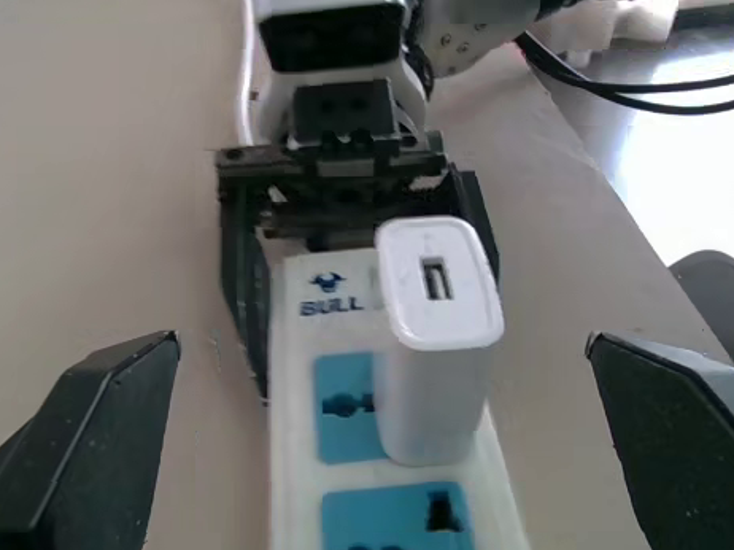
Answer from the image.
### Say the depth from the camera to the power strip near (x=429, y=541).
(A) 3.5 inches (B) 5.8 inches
B

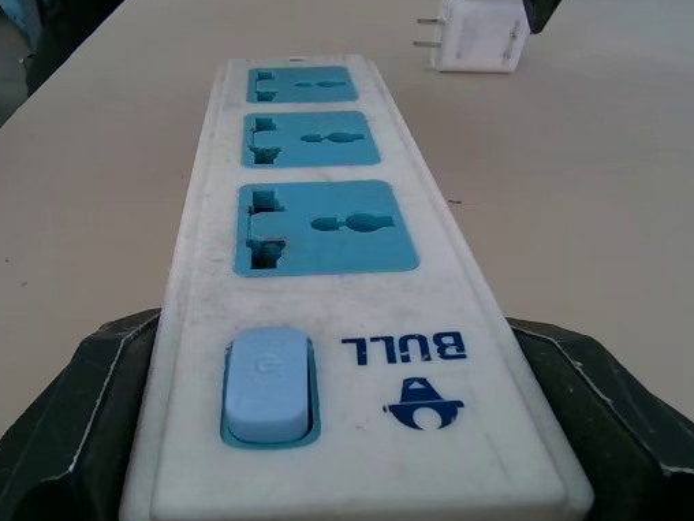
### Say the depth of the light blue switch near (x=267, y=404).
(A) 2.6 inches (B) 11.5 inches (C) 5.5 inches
A

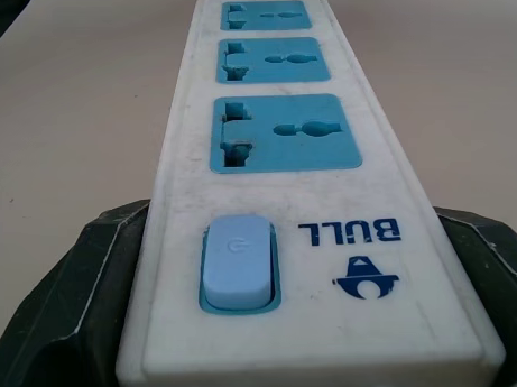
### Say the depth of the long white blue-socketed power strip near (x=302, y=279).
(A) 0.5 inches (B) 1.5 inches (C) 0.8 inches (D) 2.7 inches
D

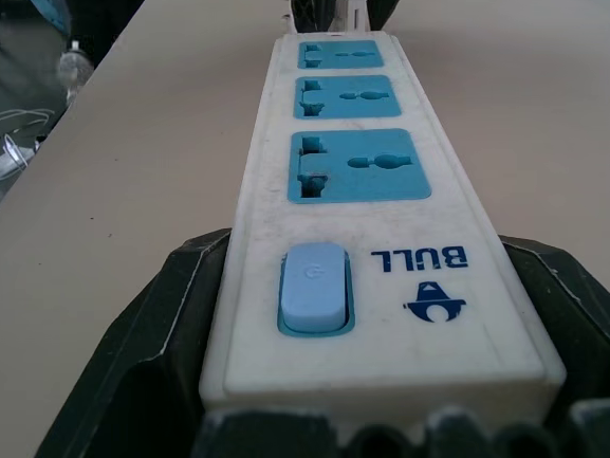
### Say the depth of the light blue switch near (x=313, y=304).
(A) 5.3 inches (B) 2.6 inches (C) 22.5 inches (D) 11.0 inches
B

